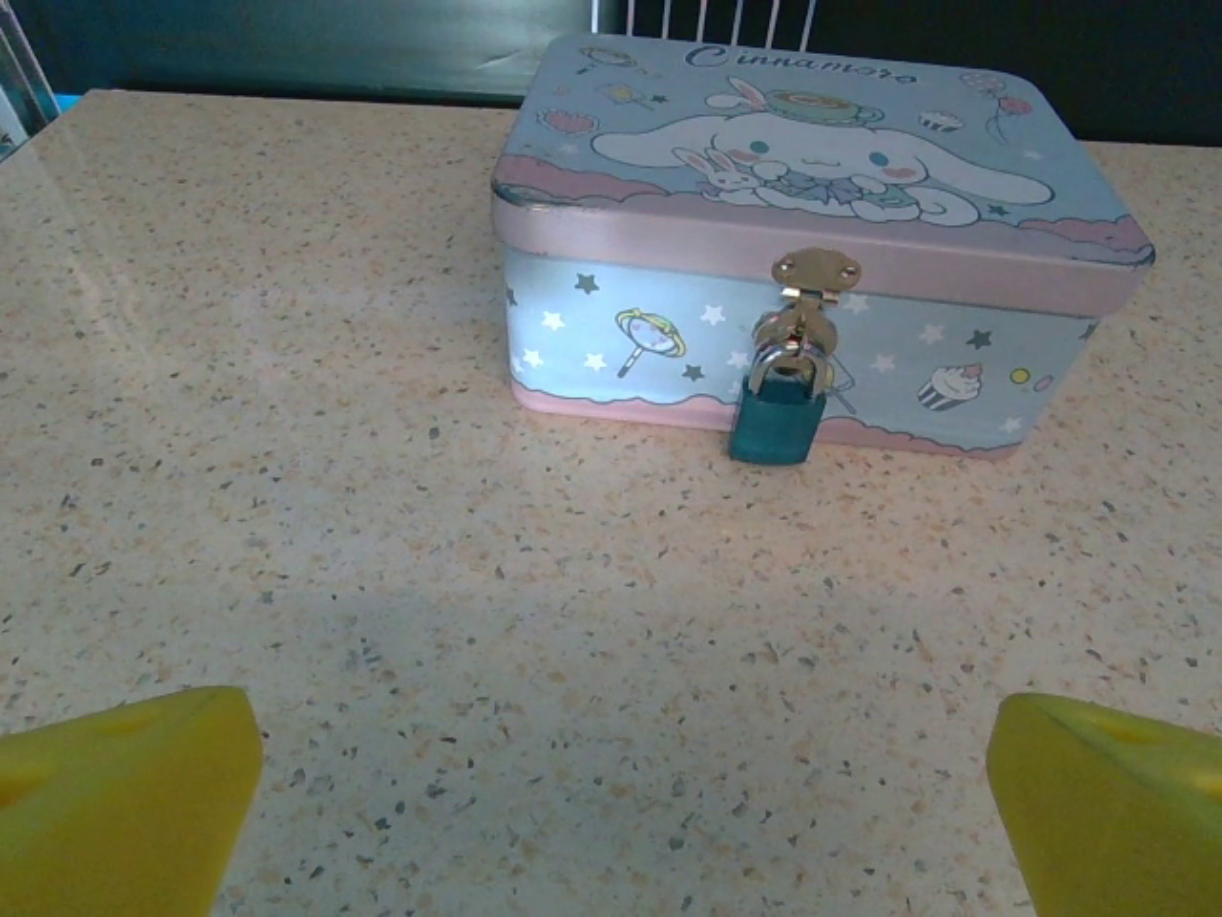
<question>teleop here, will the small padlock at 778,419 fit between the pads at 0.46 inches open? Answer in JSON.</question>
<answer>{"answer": false}</answer>
